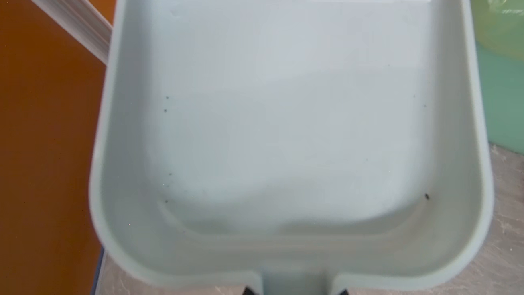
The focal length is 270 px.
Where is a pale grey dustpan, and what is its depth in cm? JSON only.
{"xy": [285, 111], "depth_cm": 11.2}
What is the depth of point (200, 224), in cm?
10.1
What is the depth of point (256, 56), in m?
0.114
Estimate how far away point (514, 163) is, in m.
0.343
